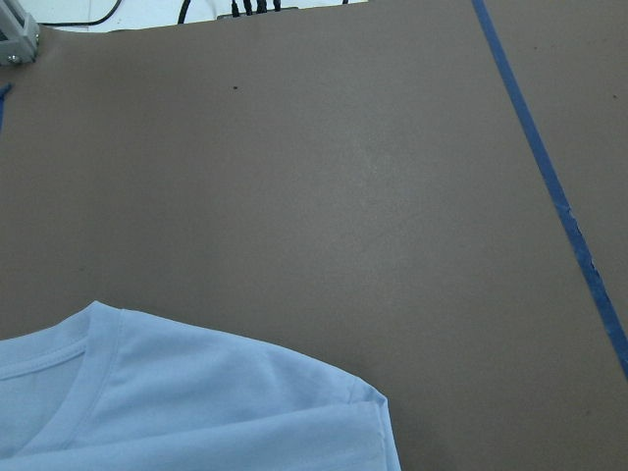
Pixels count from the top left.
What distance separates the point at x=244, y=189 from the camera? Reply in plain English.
The camera is 12.7 in from the point at x=244, y=189.

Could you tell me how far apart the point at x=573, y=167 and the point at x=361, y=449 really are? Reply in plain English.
roughly 9.6 in

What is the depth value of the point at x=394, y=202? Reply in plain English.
Somewhere near 12.5 in.

